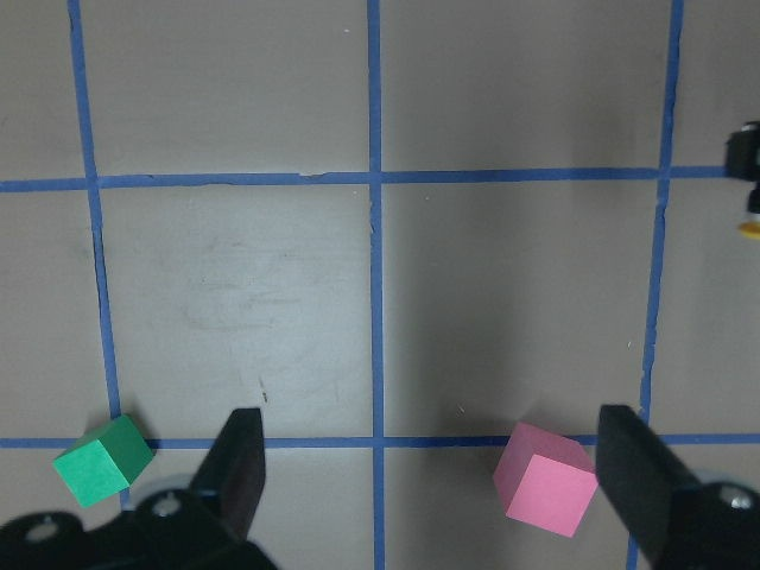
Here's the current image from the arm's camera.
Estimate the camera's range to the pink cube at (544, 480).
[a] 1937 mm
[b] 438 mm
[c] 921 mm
b
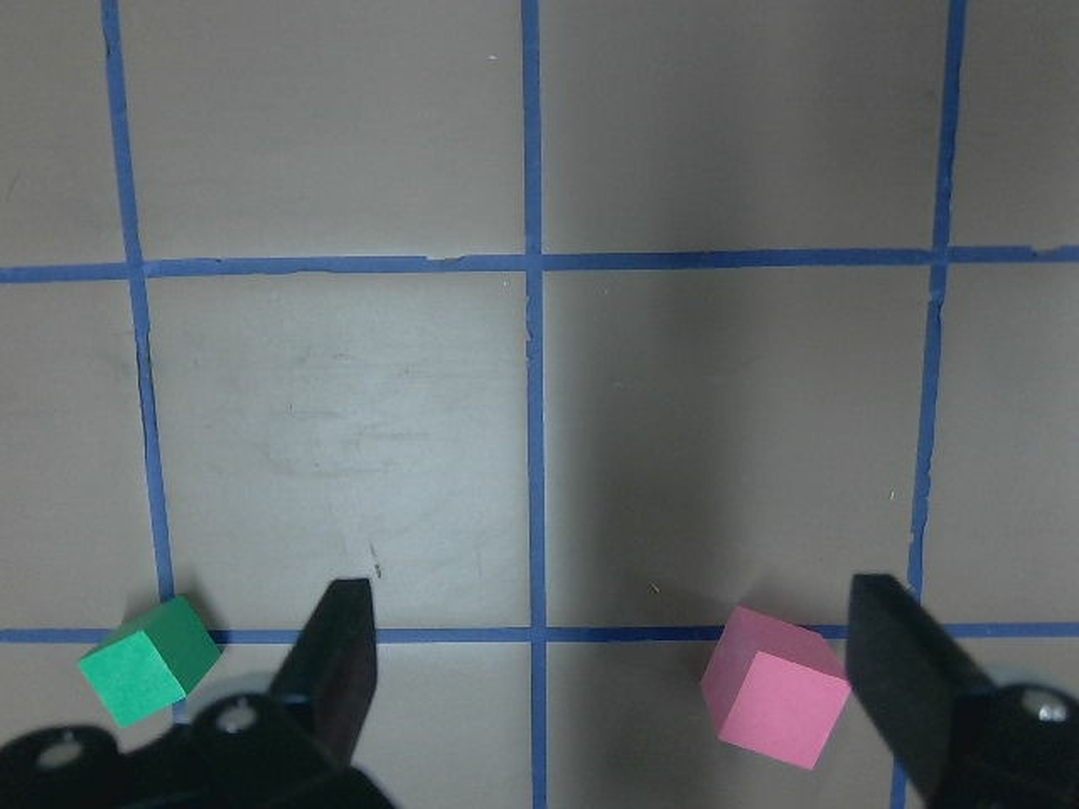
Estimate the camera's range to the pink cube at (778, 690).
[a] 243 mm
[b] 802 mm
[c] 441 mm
c
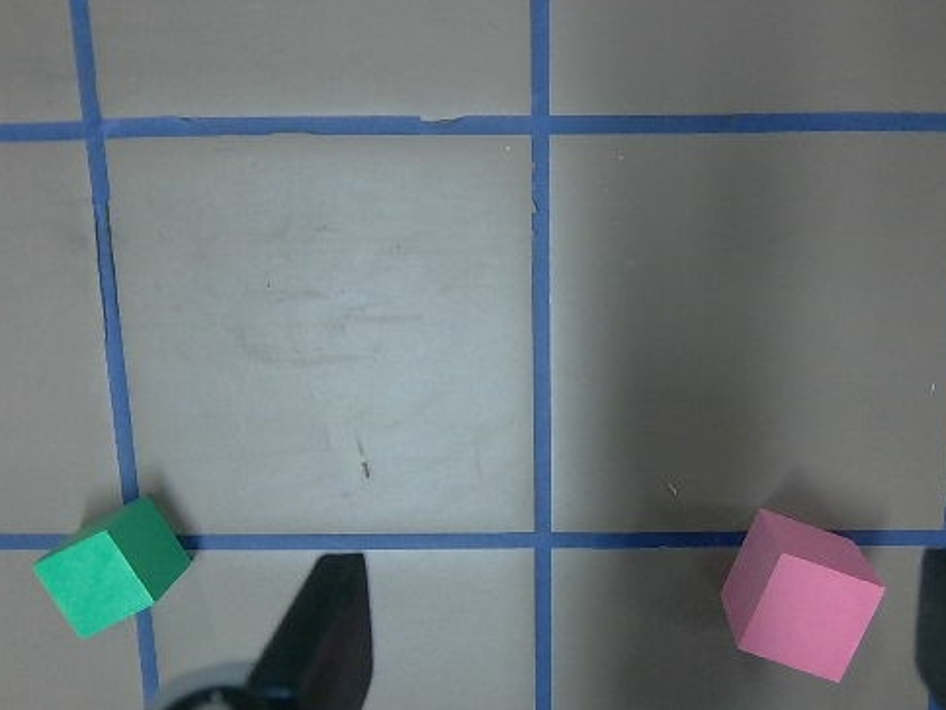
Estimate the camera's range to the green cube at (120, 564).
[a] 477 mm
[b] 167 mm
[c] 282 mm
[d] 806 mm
a
